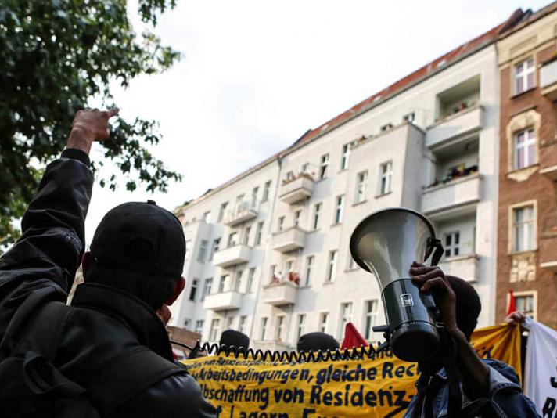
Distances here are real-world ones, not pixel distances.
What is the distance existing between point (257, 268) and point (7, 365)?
28746 millimetres

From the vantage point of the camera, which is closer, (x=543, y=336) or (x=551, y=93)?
(x=543, y=336)

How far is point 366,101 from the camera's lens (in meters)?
31.6

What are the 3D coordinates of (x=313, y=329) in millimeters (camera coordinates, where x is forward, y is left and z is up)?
(23432, -1549, -5337)

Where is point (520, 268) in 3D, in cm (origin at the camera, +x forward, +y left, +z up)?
(1631, -753, -186)

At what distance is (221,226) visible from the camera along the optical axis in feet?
119

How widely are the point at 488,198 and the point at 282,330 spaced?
12191 millimetres

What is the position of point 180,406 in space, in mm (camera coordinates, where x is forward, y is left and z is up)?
(1193, 221, -445)

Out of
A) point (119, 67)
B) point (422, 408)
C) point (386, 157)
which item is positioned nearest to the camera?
point (422, 408)

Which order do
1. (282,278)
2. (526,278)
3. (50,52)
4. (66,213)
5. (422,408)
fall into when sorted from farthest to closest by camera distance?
(282,278), (526,278), (50,52), (422,408), (66,213)

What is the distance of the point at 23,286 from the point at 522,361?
4.35 meters

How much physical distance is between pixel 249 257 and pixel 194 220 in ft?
36.0

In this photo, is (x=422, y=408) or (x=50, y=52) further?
(x=50, y=52)

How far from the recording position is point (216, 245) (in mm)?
36505

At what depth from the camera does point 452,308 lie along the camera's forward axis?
6.42 ft

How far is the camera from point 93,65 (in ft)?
25.8

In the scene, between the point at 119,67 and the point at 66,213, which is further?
the point at 119,67

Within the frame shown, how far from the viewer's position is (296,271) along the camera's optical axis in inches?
1039

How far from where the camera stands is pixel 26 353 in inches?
49.2

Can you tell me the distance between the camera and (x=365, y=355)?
12.5ft

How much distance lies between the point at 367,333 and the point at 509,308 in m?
15.0

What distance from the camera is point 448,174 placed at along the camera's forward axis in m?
21.0

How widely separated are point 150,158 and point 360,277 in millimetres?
14377
